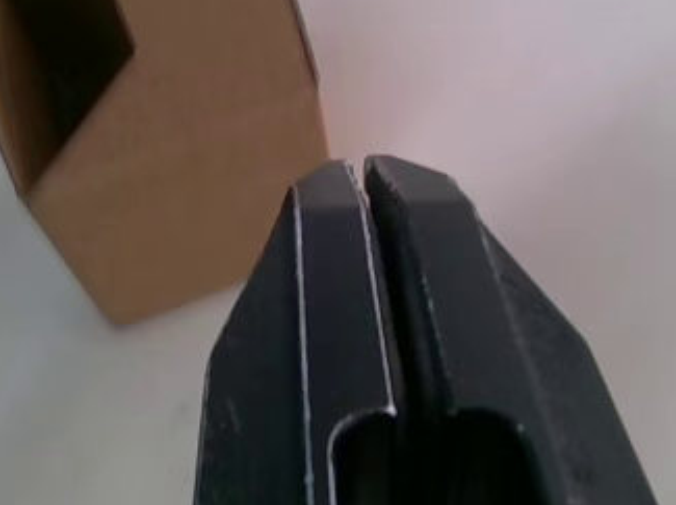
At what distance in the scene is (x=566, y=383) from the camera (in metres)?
0.07

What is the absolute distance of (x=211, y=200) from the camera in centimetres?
19.6

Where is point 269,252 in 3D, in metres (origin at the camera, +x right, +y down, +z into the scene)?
(-0.007, 0.000, 0.075)

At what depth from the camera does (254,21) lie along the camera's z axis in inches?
6.51

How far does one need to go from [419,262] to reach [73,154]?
12.4cm

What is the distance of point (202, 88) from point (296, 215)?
0.10 meters

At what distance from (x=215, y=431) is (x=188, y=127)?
125 mm

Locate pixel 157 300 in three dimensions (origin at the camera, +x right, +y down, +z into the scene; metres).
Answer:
(-0.049, 0.013, 0.218)

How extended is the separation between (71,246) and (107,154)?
29mm

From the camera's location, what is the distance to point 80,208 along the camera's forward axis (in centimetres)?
18.5

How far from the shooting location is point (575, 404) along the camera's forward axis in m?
0.07

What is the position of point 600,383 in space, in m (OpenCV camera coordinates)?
(0.021, 0.010, 0.067)

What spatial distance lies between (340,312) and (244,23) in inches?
4.44

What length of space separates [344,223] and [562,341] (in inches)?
0.86

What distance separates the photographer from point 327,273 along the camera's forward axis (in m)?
0.07

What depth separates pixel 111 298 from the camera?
21.2 centimetres

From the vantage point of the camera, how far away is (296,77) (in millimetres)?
178

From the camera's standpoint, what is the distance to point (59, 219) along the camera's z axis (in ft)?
0.61
